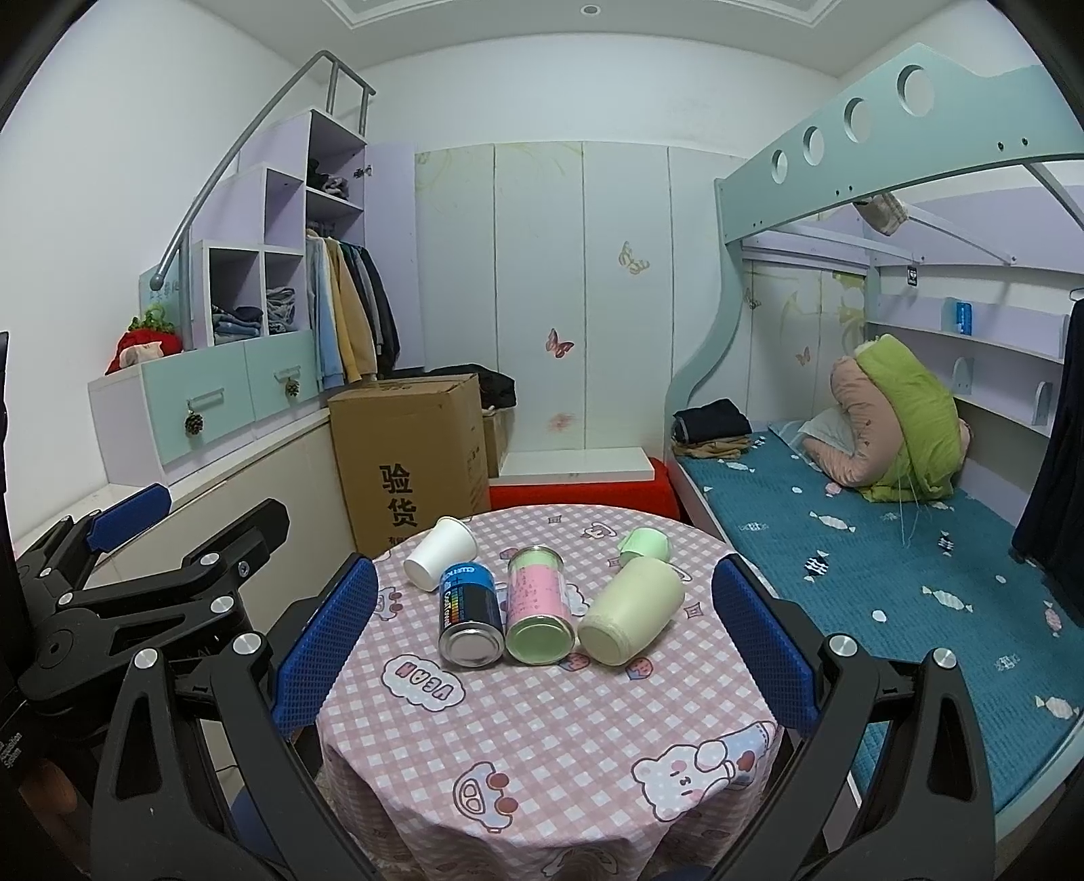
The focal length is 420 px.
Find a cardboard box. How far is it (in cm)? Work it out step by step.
Location: (494, 420)
Edge pixels: (497, 409), (497, 476)
Size in pixels = 476 - 409 = 67 px
Physical size: about 27.9 cm
Depth = focal length * physical size / size in pixels = 420 * 27.9 / 67 = 174.9 cm
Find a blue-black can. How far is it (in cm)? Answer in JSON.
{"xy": [472, 634], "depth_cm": 36.1}
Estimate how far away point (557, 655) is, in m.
0.377
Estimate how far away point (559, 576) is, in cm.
43.5
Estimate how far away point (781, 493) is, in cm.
128.3
